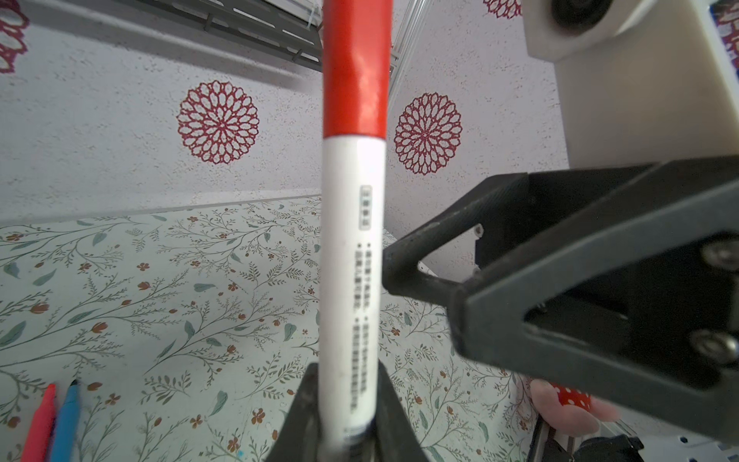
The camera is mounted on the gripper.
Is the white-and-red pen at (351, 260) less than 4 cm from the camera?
no
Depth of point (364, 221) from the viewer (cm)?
6.2 cm
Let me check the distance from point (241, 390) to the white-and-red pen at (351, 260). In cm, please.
36.5 cm
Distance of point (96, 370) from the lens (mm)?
302 mm
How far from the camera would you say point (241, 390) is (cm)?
34.0 cm
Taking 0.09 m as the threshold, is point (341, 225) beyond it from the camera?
no
